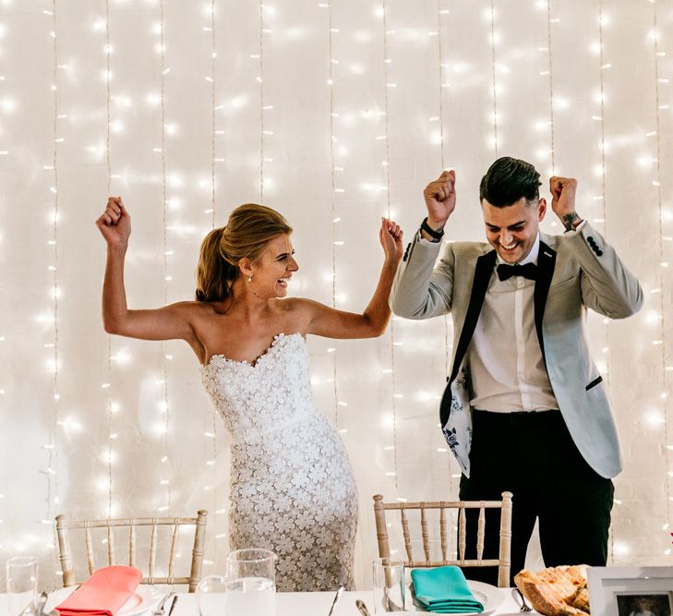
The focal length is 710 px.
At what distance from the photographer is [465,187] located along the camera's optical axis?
9.97ft

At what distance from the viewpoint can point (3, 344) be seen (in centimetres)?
307

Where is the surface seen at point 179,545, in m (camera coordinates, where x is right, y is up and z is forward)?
(-0.67, -1.01, 3.03)

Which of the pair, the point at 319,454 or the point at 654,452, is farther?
the point at 654,452

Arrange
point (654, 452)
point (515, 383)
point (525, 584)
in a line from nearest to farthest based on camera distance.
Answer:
point (525, 584) < point (515, 383) < point (654, 452)

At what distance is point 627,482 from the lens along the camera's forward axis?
9.80ft

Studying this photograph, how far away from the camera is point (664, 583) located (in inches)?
46.9

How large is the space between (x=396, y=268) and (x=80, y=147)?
1545mm

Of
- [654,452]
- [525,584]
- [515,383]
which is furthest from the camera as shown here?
[654,452]

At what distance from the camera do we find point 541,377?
220 cm

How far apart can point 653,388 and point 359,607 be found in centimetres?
201

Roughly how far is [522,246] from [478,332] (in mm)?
307

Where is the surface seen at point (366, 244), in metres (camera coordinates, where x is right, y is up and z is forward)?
(0.13, 0.27, 3.05)

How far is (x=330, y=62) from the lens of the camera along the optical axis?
3.05 meters

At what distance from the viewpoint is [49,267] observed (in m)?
3.07

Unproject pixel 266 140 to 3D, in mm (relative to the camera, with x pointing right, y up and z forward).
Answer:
(-301, 717, 3059)

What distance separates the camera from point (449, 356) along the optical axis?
120 inches

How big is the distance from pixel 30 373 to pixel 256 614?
2280 mm

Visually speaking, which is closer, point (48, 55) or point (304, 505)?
point (304, 505)

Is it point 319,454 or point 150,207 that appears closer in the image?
point 319,454

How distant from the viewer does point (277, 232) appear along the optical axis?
2.34 meters

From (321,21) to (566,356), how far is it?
1819mm

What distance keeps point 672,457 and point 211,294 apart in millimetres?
2029
